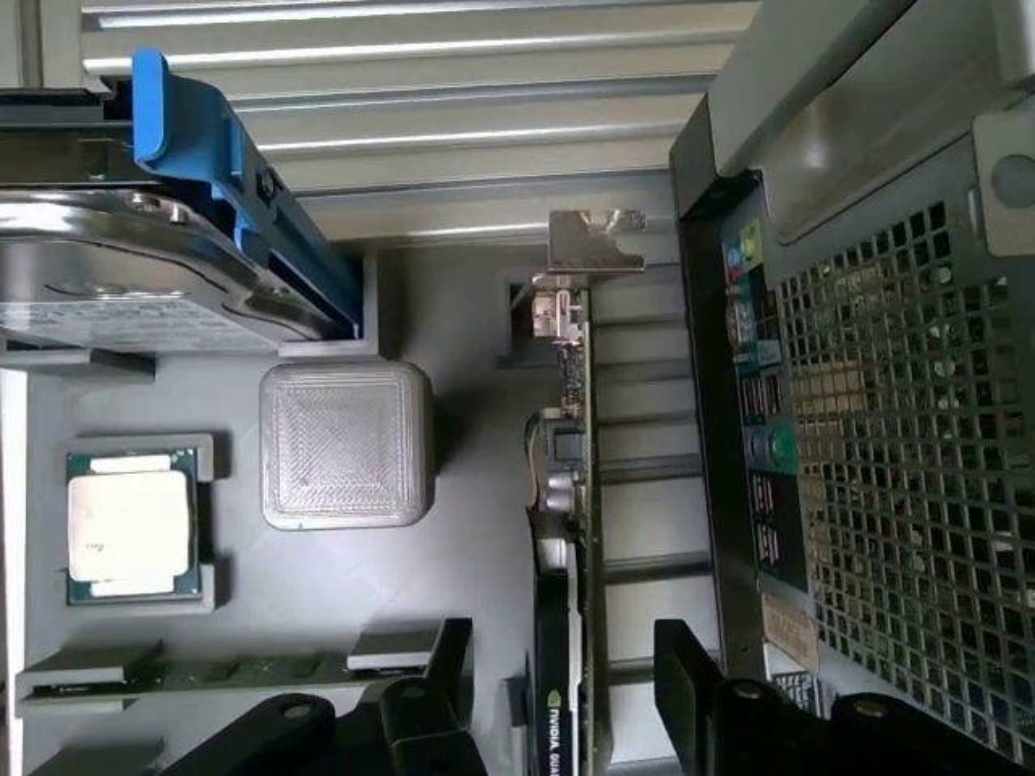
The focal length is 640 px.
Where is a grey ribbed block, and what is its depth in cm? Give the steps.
Position in the image: (343, 442)
Edges: (261, 447), (432, 442)
Apparent span = √((432 − 261)² + (447 − 442)²) = 171 px
True span ≈ 2.9 cm
Distance = focal length × true span ÷ apparent span = 640 × 2.9 ÷ 171 = 10.9 cm
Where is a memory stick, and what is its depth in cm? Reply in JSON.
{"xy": [178, 670], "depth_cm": 22.6}
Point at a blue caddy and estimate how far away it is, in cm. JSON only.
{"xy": [198, 133], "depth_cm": 9.7}
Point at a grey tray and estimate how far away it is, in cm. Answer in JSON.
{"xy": [469, 324], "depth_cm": 25.0}
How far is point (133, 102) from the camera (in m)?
0.091
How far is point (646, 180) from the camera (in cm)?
26.2
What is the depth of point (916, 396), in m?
0.141
